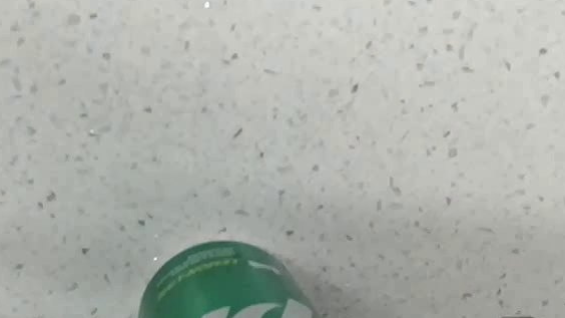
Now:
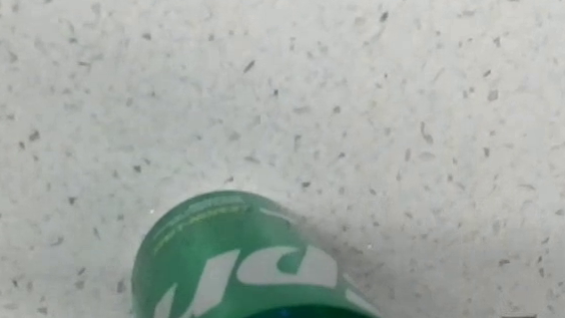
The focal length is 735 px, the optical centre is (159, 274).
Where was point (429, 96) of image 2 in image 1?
[396, 154]
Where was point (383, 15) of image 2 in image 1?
[353, 87]
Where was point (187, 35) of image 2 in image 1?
[183, 108]
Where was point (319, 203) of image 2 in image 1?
[301, 247]
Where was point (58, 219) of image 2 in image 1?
[73, 267]
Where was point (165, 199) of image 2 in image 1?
[167, 248]
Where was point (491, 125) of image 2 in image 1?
[452, 178]
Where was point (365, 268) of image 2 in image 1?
[343, 303]
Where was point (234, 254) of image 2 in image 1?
[225, 311]
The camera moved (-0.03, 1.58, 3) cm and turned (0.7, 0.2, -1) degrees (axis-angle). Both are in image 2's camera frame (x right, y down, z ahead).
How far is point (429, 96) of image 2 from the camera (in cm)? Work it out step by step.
In image 1: (396, 154)
Lens distortion: small
Without the rotation = (396, 154) rotated by (-0.7, -0.2, 1) degrees = (395, 167)
Shift in y = 167 − 96 = 71 px
Pixels from centre = 167 − 274 = -107 px
Depth = (focal length × move down − pixels from centre × move ahead) / shift = (735 × 1.58 − (-107) × 3) / 71 = (1161.3 − (-321)) / 71 = 1482.3 / 71 = 20.9 cm
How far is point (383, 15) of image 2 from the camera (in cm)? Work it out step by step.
In image 1: (353, 87)
Lens distortion: small
Without the rotation = (353, 87) rotated by (-0.7, -0.2, 1) degrees = (353, 100)
Shift in y = 100 − 15 = 85 px
Pixels from centre = 100 − 274 = -174 px
Depth = (focal length × move down − pixels from centre × move ahead) / shift = (735 × 1.58 − (-174) × 3) / 85 = (1161.3 − (-522)) / 85 = 1683.3 / 85 = 19.8 cm
